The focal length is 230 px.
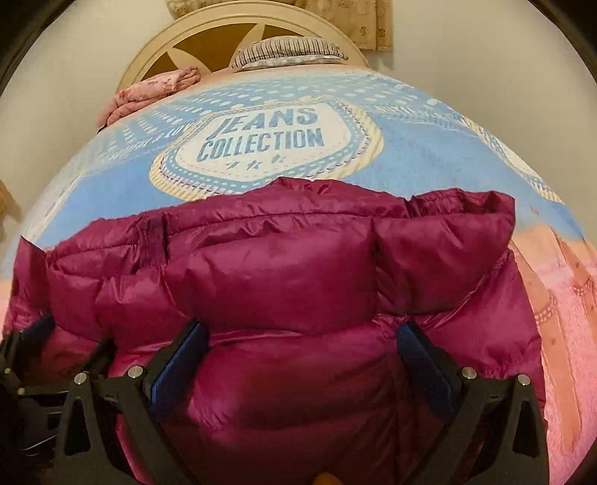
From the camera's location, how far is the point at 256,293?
99 mm

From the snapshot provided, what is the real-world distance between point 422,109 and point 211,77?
112.1 cm

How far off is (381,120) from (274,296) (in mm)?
357

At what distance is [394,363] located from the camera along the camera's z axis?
9.3 cm

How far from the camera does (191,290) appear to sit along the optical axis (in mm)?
98

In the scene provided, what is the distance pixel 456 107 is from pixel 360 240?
5.703 feet

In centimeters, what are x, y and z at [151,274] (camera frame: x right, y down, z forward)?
(-7.8, 1.0, 10.1)

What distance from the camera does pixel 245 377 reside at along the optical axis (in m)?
0.09

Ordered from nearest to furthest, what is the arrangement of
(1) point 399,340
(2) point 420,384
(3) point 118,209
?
(2) point 420,384
(1) point 399,340
(3) point 118,209

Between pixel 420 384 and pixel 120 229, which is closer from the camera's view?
pixel 420 384

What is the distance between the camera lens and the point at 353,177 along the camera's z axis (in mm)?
214

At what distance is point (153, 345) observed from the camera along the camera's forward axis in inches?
4.00

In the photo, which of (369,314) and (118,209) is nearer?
(369,314)

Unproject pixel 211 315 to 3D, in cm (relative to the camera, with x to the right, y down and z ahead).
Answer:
(-4.3, 2.9, 10.2)

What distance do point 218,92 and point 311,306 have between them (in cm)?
75.7

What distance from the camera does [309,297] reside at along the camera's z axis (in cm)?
10.2

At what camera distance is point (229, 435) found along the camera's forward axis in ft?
0.23
